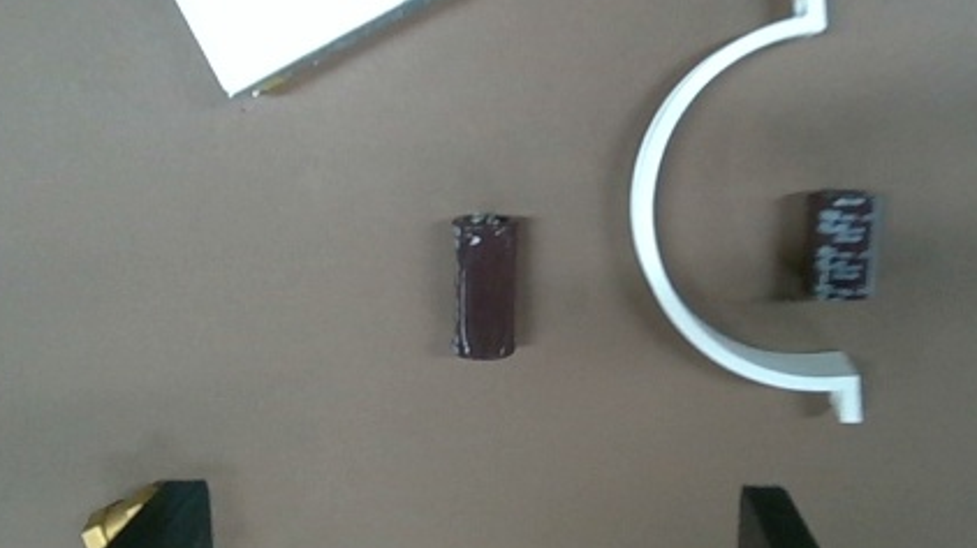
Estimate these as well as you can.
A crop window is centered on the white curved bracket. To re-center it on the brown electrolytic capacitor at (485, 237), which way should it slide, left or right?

left

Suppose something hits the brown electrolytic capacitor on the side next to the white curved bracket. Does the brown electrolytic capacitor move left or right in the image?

left

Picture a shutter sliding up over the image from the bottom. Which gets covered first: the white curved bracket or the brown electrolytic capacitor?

the white curved bracket

